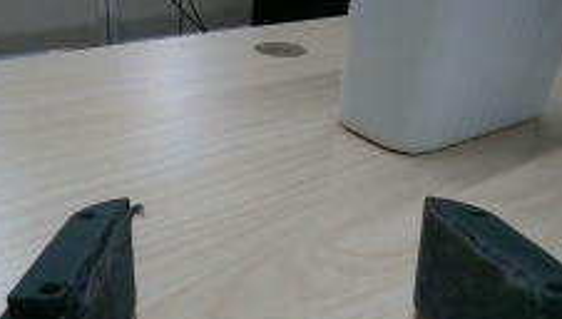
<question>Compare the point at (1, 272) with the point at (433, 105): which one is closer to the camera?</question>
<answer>The point at (1, 272)</answer>
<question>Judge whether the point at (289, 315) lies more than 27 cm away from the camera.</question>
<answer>No</answer>
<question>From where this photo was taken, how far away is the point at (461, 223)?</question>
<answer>9.1 cm</answer>
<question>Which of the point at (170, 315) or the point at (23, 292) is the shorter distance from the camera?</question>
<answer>The point at (23, 292)</answer>
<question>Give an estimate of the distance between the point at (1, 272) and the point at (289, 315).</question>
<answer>10.9 cm</answer>
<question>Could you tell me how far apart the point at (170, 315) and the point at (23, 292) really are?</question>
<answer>12.2 cm</answer>
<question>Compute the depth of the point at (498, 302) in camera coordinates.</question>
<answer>7.8 cm</answer>
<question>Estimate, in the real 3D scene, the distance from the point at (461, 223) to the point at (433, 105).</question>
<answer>22.0 cm</answer>
